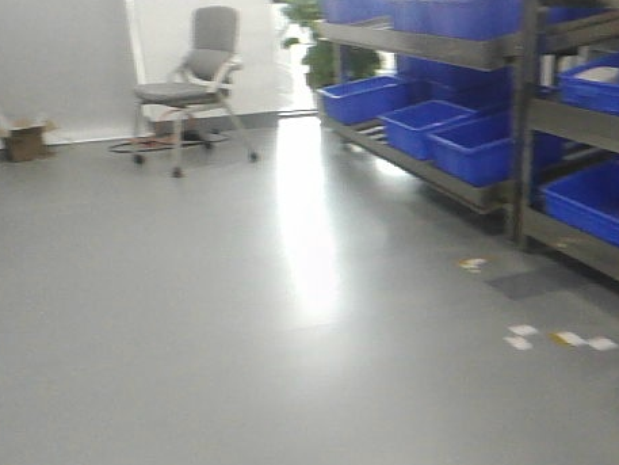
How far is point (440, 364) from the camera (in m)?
1.859
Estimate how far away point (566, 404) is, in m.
1.661
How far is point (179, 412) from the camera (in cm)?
168.5
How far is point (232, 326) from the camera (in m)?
2.077
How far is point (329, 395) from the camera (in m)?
1.749
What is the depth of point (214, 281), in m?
2.426
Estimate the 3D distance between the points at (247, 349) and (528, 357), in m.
0.810
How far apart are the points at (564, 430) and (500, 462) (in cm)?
20.6
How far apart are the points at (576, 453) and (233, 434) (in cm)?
79.5
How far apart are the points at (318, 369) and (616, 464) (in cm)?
81.7
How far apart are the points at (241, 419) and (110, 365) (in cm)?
52.7
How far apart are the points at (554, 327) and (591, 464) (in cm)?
60.3
